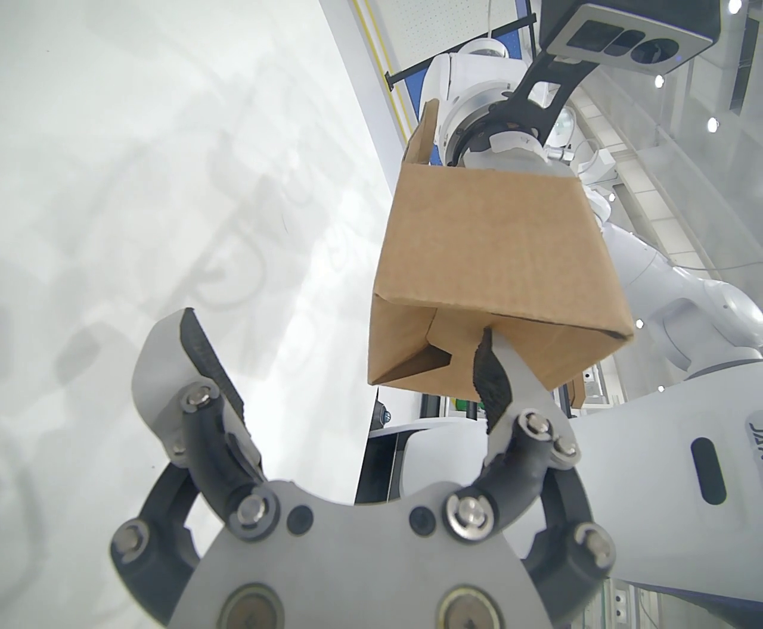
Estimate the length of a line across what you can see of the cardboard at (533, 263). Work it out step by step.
Actual span ~ 7.7 cm
Edges: (384, 239), (617, 277)
Apparent span = sqrt((617 - 384)**2 + (277 - 239)**2) = 236 px
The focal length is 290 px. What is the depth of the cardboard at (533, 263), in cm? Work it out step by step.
Depth = focal length * actual span / apparent span = 290 * 7.7 / 236 = 9.5 cm
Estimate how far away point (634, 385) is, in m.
3.835
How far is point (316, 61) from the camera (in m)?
0.378
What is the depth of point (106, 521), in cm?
14.5
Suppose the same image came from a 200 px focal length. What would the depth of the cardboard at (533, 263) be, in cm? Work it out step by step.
Depth = focal length * actual span / apparent span = 200 * 7.7 / 236 = 6.5 cm
